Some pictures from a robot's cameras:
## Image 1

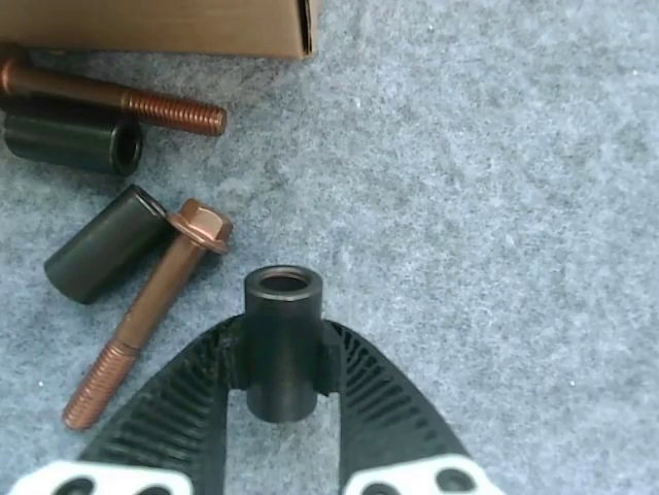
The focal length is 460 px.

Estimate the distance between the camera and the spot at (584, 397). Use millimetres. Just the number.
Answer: 136
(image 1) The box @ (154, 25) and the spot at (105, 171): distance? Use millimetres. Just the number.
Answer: 44
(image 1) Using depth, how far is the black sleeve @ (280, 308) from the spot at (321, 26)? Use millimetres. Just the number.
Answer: 96
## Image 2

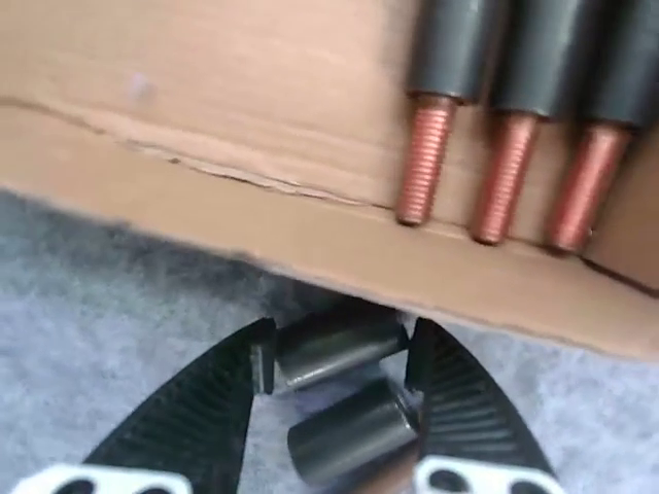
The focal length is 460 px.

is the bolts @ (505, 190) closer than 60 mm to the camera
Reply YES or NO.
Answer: NO
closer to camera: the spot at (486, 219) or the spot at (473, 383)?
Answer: spot at (473, 383)
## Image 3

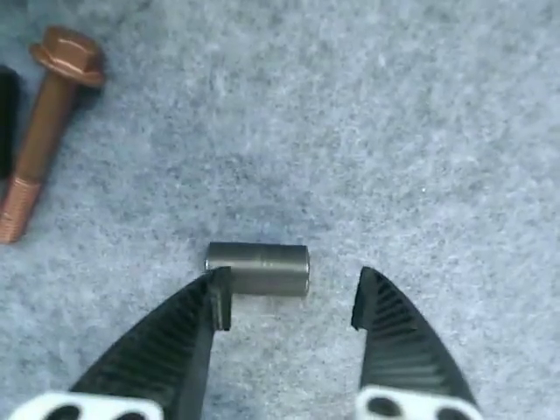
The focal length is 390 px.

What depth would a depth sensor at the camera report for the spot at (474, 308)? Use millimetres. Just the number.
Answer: 149
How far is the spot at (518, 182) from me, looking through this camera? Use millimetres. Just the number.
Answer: 133
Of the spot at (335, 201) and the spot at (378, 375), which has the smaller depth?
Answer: spot at (378, 375)
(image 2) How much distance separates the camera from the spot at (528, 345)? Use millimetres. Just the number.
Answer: 134
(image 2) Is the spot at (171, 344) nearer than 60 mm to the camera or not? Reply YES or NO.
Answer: NO
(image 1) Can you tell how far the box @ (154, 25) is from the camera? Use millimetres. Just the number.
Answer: 130
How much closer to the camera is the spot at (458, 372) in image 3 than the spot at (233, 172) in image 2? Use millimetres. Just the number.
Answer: 45
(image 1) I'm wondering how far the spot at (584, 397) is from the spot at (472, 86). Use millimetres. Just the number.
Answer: 99
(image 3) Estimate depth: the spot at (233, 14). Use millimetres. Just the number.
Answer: 118
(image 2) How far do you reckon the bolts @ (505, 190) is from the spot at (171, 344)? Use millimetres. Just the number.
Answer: 107
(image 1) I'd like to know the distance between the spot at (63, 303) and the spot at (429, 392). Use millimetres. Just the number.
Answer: 116
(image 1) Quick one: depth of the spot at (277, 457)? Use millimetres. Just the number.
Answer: 137
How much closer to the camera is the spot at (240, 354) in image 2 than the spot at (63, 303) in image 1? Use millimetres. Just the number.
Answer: 37
